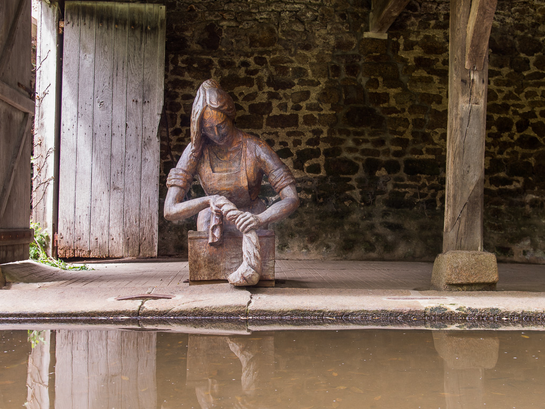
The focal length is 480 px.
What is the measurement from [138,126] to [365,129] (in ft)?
8.77

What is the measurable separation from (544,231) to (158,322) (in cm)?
508

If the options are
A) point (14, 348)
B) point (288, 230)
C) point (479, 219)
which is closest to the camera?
point (14, 348)

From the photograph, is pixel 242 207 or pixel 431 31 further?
pixel 431 31

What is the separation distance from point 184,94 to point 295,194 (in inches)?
121

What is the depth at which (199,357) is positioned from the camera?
1.78 m

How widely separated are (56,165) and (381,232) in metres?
3.79

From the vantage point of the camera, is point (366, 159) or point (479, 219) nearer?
point (479, 219)

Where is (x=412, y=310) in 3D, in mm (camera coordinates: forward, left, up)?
(2506, -740, -559)

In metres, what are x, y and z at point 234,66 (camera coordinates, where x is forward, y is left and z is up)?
(5.73, 0.46, 1.66)

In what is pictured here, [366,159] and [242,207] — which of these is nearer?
[242,207]

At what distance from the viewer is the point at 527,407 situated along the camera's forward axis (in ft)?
4.28

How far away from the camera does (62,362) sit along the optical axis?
1.69 metres

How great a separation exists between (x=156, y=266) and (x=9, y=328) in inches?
99.4

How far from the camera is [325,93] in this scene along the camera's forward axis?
226 inches

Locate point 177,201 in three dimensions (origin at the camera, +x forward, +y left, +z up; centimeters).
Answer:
(313, 62, 2)

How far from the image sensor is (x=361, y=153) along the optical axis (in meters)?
5.75

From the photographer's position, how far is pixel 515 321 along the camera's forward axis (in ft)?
8.11

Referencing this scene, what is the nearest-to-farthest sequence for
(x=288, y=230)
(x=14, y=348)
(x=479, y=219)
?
1. (x=14, y=348)
2. (x=479, y=219)
3. (x=288, y=230)

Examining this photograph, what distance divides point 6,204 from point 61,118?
1774 mm

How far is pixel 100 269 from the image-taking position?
4.44 m

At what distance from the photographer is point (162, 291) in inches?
119

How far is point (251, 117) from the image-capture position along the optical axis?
574 cm
